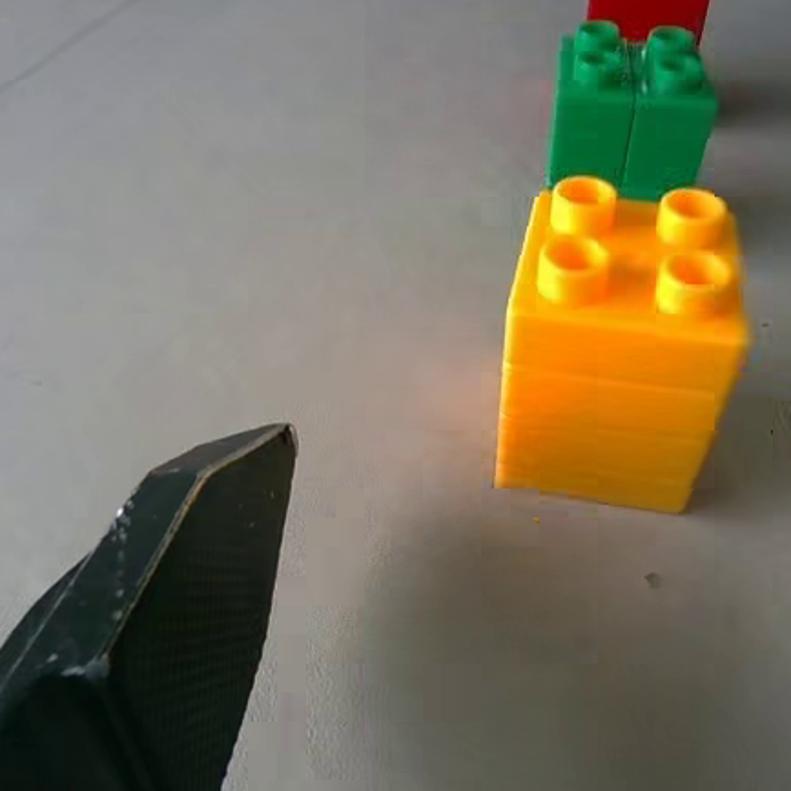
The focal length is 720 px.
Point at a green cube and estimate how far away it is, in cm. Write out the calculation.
Position in the image: (596, 90)
Edges: (556, 101), (634, 109)
Size in pixels = sqrt((634 - 556)^2 + (109 - 101)^2) = 78 px
Physical size: about 1.6 cm
Depth = focal length * physical size / size in pixels = 720 * 1.6 / 78 = 14.8 cm
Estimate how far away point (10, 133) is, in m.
0.204
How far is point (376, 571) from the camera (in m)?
0.109
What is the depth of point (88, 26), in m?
0.260
